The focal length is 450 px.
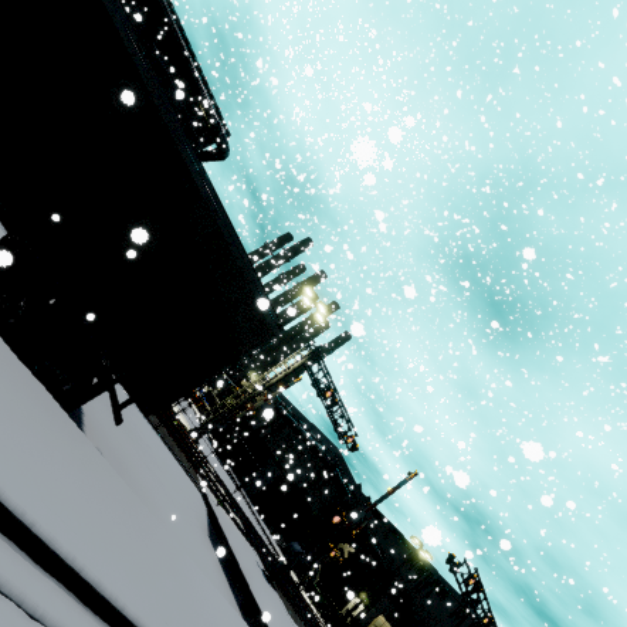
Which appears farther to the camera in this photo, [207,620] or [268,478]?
[268,478]

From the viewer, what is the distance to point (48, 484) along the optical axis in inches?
169

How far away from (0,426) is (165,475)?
9209 millimetres

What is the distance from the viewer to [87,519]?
15.2 ft

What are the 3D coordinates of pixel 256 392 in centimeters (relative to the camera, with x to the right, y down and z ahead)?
(-336, 461, 2619)

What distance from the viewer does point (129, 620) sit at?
419 centimetres

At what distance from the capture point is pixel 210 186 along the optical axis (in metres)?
7.33

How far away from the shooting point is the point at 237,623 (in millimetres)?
8122

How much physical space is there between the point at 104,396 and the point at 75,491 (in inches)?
294

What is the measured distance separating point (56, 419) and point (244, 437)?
1688 inches

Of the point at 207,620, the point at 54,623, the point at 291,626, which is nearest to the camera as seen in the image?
the point at 54,623

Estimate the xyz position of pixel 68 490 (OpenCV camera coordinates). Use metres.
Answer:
(-2.53, 1.83, 4.64)

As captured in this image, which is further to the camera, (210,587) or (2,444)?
(210,587)

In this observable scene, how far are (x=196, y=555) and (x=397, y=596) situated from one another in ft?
197

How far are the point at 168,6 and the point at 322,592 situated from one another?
2049 inches

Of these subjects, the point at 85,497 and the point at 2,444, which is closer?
the point at 2,444

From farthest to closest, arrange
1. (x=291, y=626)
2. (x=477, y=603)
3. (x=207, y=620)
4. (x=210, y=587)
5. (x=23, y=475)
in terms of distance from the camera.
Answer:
(x=477, y=603), (x=291, y=626), (x=210, y=587), (x=207, y=620), (x=23, y=475)

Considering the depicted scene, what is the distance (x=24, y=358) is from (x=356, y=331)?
4896mm

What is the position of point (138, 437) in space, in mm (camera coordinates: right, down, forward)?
(-4802, 3415, 12318)

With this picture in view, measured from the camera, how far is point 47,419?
5.35 meters

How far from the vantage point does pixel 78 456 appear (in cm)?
562

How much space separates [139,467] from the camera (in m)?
10.9

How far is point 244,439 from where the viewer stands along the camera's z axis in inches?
1832
